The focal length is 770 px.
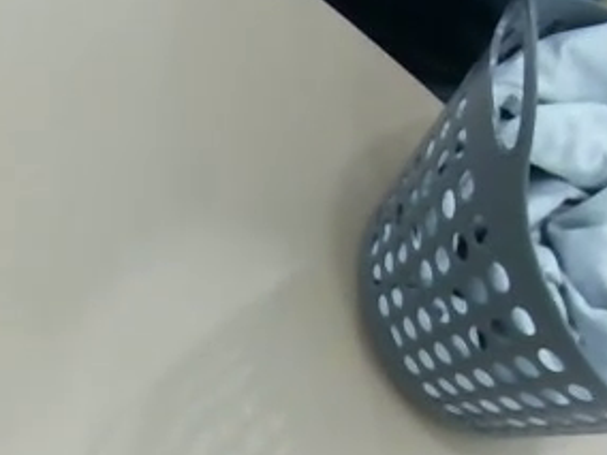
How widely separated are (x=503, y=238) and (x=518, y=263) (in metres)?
0.013

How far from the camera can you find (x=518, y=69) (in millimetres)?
358

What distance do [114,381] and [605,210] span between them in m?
0.294

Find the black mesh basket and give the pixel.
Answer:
[539, 289]

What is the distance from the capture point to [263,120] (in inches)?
21.41

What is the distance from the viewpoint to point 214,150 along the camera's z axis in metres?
0.519

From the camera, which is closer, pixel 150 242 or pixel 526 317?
pixel 526 317

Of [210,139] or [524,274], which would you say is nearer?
[524,274]

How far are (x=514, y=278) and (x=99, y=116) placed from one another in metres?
0.294

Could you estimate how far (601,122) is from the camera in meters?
0.396

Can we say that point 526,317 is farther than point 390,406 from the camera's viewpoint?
No

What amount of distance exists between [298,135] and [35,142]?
0.184 meters

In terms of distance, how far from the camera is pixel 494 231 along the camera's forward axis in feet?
1.126

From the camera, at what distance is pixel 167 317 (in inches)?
18.17

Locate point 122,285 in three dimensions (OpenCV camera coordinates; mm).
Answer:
(-109, 35, 458)

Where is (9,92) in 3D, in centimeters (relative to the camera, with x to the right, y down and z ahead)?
(-19.0, -9.3, 48.0)

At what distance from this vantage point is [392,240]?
44.8 centimetres

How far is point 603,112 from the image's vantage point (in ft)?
1.310
